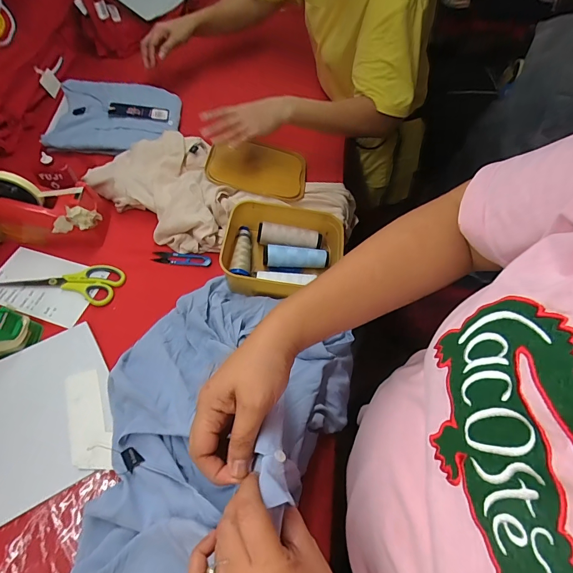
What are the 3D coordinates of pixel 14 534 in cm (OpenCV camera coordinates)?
(-32.1, 29.4, 43.0)

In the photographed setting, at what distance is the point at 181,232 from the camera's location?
637 mm

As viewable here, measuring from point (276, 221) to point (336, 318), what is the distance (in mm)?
344

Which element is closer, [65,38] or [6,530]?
[6,530]

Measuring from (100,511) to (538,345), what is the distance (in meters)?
0.480

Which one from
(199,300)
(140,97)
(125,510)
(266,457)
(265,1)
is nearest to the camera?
(266,457)

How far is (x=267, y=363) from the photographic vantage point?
1.065 ft

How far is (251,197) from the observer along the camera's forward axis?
0.697 metres

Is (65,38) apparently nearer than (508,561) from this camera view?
No

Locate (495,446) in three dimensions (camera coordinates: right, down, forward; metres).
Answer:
(0.112, 0.086, 0.195)

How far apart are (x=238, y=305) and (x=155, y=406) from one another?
0.616ft

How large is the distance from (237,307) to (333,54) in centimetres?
63.4

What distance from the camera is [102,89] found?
0.804 m

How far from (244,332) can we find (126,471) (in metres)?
0.228

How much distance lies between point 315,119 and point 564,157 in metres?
0.543

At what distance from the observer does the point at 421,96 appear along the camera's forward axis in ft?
3.120

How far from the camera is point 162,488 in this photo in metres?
0.431

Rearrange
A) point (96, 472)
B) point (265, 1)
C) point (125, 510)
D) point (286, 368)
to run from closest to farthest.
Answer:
point (286, 368) < point (125, 510) < point (96, 472) < point (265, 1)

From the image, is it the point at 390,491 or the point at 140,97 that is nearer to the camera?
the point at 390,491

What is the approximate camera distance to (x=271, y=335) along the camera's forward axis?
0.337m

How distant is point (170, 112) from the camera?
801 mm

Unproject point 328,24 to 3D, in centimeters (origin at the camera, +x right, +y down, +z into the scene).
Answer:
(8.7, -53.6, 74.4)

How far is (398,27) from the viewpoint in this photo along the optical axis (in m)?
0.602
